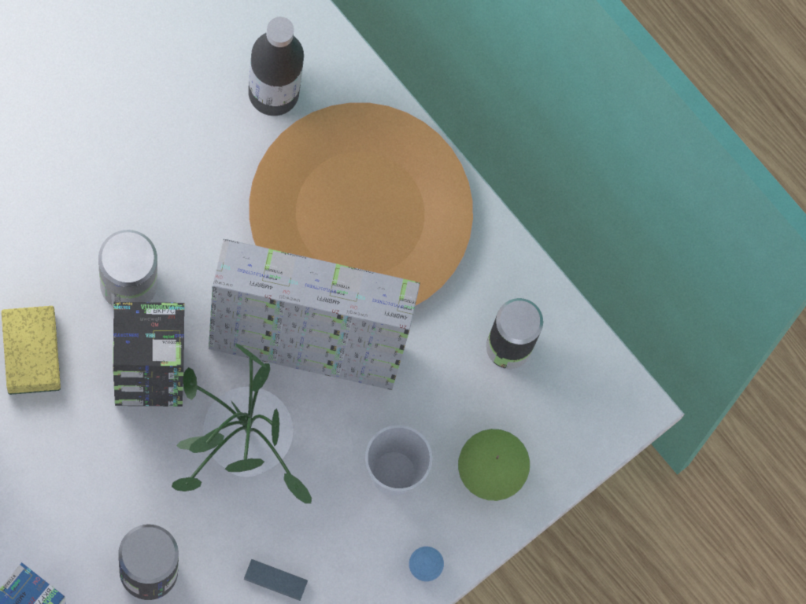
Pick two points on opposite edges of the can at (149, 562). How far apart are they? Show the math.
True size ≈ 6.4 cm
Edge pixels: (119, 562), (178, 562)
Size in the image = 178 - 119 = 59 px
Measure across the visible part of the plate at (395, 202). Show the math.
True size ≈ 25.4 cm
Edge pixels: (264, 154), (470, 230)
Size in the image = √((470 - 264)² + (230 - 154)²) = 220 px
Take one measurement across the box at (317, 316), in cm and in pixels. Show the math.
True size ≈ 21.5 cm
Edge pixels: (212, 293), (407, 336)
Size in the image = √((407 - 212)² + (336 - 293)²) = 200 px
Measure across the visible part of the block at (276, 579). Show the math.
True size ≈ 6.8 cm
Edge pixels: (247, 569), (304, 590)
Size in the image = √((304 - 247)² + (590 - 569)²) = 61 px
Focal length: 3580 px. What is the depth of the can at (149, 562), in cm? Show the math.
Depth = focal length × true size / size in the image = 3580 × 6.4 / 59 = 388.3 cm
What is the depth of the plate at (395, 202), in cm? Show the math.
Depth = focal length × true size / size in the image = 3580 × 25.4 / 220 = 413.3 cm
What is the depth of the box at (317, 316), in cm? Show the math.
Depth = focal length × true size / size in the image = 3580 × 21.5 / 200 = 384.9 cm
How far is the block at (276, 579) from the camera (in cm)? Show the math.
Depth = focal length × true size / size in the image = 3580 × 6.8 / 61 = 399.1 cm
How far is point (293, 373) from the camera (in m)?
4.107
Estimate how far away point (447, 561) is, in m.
4.066
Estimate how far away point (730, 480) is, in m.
4.775
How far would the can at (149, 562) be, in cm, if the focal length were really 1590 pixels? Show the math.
Depth = focal length × true size / size in the image = 1590 × 6.4 / 59 = 172.5 cm
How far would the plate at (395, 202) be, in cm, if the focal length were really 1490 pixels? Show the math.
Depth = focal length × true size / size in the image = 1490 × 25.4 / 220 = 172.0 cm
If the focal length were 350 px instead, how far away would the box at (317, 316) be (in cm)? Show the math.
Depth = focal length × true size / size in the image = 350 × 21.5 / 200 = 37.6 cm
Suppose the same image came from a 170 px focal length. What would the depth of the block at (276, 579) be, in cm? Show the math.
Depth = focal length × true size / size in the image = 170 × 6.8 / 61 = 19.0 cm
